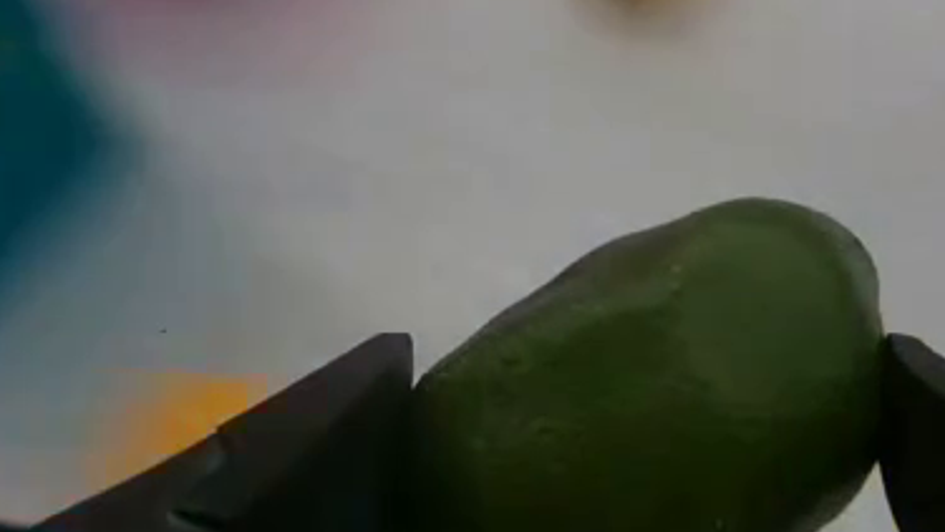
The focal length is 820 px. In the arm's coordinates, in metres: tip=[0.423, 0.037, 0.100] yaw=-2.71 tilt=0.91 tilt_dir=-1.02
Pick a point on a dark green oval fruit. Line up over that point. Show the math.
Dark green oval fruit: pixel (646, 419)
Going straight down, the gripper lands at: (653, 364)
Error right in the picture: about 0.000 m
Error up in the picture: about -0.013 m
Picture right, in the arm's axes = (cos(yaw), sin(yaw)) = (cos(-2.71), sin(-2.71)) = (-0.908, -0.418)
Picture up, in the arm's axes = (-sin(yaw), cos(yaw)) = (0.418, -0.908)
Move = error right * picture right + error up * picture up = 0.000 * (-0.908, -0.418) + (-0.013) * (0.418, -0.908) = (-0.005, 0.012) m
Target = tip + move = (0.423, 0.037) + (-0.005, 0.012) = (0.418, 0.049) m
Length of the move = sqrt((-0.005)^2 + 0.012^2) = 0.013 m
Lined up already (within 0.02 m)? 0.013 < 0.02, so yes
